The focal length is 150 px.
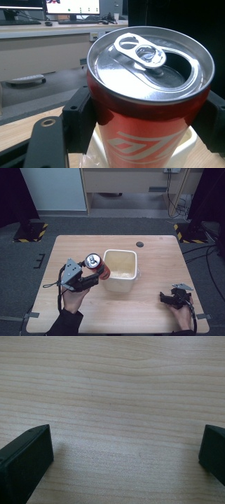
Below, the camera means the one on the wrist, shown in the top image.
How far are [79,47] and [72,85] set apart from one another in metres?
0.619

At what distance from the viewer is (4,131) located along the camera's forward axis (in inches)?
18.31

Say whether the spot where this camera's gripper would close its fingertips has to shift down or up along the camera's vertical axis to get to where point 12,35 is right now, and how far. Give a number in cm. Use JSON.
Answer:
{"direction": "up", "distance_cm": 40.1}

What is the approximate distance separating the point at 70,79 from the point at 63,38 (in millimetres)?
801

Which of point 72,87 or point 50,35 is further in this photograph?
point 72,87

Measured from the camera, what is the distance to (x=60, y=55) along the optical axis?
62.85 inches

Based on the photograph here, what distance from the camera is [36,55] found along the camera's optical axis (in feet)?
4.888

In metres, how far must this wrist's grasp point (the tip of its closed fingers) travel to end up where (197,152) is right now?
0.383

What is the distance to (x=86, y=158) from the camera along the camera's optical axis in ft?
0.857

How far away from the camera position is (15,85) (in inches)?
81.75

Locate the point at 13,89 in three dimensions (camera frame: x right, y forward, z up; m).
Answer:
(-1.213, 1.980, -0.065)

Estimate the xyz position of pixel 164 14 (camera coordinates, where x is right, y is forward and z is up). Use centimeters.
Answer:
(22.5, 64.6, 30.5)

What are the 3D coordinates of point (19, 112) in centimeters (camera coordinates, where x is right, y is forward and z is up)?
(-90.4, 157.2, -28.0)

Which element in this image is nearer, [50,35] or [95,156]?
[95,156]

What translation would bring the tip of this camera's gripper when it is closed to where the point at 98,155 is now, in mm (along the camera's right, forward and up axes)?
(-40, 129, -106)

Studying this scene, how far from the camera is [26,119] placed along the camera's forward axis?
20.09 inches

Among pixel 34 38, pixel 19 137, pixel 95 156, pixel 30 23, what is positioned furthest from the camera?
pixel 30 23

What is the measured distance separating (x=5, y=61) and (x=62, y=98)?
0.648 metres

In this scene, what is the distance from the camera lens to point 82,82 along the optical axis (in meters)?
2.153

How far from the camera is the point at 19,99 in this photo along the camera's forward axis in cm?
178.1

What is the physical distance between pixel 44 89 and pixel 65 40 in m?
0.764

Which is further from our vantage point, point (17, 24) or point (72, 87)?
point (72, 87)

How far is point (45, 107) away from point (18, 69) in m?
0.449

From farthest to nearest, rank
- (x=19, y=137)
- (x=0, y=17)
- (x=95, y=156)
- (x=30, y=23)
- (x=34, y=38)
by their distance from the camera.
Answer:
(x=0, y=17), (x=30, y=23), (x=34, y=38), (x=19, y=137), (x=95, y=156)

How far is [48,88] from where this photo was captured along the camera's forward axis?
1.998m

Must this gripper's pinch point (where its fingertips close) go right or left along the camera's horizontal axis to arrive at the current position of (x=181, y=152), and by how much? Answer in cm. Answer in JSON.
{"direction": "right", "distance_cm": 8.3}
